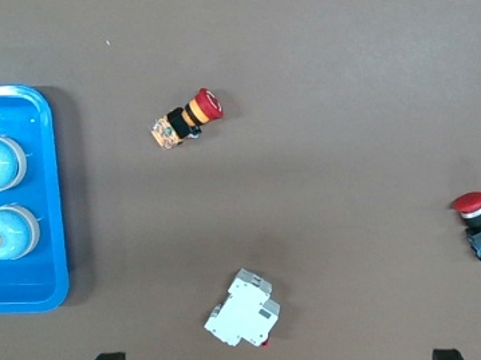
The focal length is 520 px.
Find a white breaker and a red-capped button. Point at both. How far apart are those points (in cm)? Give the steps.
White breaker: pixel (243, 311), depth ≈ 59.3 cm
Red-capped button: pixel (477, 224), depth ≈ 58.1 cm
Difference across the image ≈ 28.3 cm
Depth difference = 59.3 - 58.1 = 1.2 cm
Straight-line distance = √(difference across the image² + depth difference²) = √(28.3² + 1.2²) = 28.3 cm
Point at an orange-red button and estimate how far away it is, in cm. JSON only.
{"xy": [189, 115], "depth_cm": 57.2}
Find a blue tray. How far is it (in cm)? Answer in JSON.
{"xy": [44, 297], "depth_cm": 60.6}
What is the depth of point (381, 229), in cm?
61.2
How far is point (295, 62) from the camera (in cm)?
58.7
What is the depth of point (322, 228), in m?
0.614
